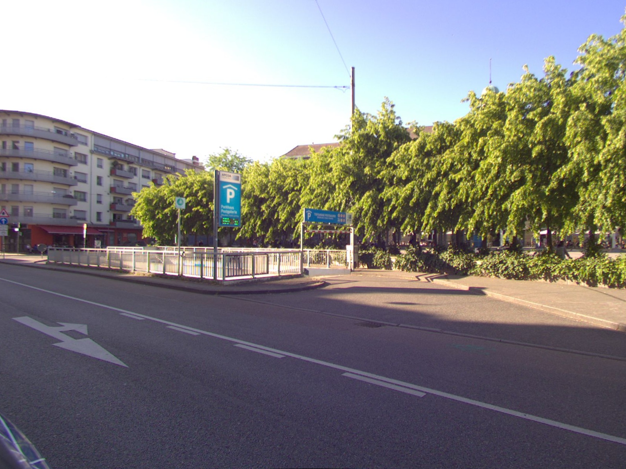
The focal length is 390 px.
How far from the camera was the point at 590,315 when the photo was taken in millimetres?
7803

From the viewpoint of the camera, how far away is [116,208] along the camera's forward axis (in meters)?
64.1

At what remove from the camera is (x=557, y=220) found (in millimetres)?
13550

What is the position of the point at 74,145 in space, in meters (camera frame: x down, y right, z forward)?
(-12.44, -34.41, 56.65)

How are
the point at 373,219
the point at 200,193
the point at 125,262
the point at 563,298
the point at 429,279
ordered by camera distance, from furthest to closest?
the point at 200,193 > the point at 373,219 > the point at 125,262 > the point at 429,279 > the point at 563,298

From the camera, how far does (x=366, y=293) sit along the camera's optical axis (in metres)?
11.9

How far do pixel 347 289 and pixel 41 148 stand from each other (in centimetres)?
5703

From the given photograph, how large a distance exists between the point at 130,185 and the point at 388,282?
6576cm

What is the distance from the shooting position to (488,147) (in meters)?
13.8

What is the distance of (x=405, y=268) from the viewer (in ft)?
61.1

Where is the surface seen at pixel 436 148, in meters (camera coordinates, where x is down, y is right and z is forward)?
(-3.54, 5.19, 16.42)

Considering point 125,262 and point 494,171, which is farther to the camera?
point 125,262

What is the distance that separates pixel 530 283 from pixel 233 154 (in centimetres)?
5026

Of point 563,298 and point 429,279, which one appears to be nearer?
point 563,298

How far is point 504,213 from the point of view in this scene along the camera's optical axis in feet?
47.5

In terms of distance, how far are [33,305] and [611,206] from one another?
15.7m

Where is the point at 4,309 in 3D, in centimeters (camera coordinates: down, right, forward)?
(164, -692, 880)

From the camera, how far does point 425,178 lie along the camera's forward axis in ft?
54.3

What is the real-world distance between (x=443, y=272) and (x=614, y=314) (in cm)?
917

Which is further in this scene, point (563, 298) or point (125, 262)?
point (125, 262)

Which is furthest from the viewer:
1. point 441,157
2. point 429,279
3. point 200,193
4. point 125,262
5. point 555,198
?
point 200,193

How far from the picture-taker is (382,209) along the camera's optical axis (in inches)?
762

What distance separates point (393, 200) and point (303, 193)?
32.0ft
